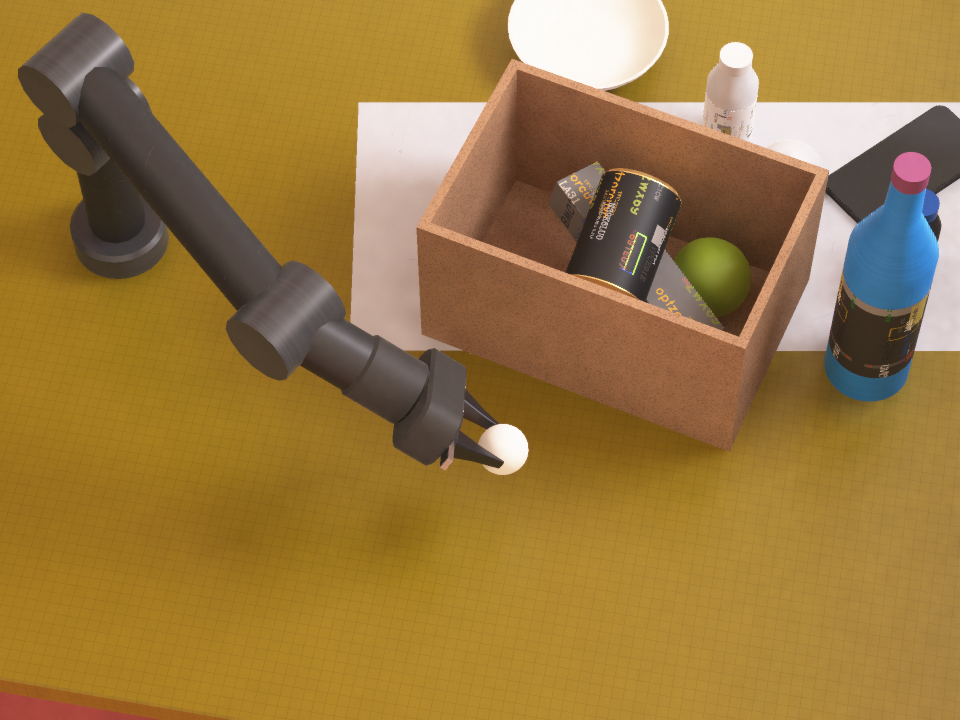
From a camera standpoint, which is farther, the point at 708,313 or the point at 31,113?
the point at 31,113

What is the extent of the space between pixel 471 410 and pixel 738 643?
299 millimetres

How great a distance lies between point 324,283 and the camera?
206.5 cm

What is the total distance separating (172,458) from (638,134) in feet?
1.648

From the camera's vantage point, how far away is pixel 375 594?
7.149 feet

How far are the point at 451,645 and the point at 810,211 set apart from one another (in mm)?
480

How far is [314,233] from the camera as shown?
2.378m

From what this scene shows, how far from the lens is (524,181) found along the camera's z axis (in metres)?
2.401

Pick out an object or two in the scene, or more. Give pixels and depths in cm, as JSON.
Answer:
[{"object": "bowl", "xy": [590, 38], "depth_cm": 249.4}, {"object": "ball", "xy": [505, 447], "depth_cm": 212.3}]

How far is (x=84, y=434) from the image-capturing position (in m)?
2.265

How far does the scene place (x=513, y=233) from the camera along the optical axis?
237.3cm

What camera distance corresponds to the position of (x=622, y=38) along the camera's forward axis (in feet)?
8.181

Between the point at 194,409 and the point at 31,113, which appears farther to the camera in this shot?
the point at 31,113

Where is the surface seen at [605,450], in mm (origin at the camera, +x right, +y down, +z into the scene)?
(111, 80, 2253)

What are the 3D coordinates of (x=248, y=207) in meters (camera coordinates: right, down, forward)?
(-0.217, -0.143, 2.394)

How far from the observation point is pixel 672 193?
2.216m

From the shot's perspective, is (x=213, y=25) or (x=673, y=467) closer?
(x=673, y=467)

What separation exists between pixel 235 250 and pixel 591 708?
0.480 metres
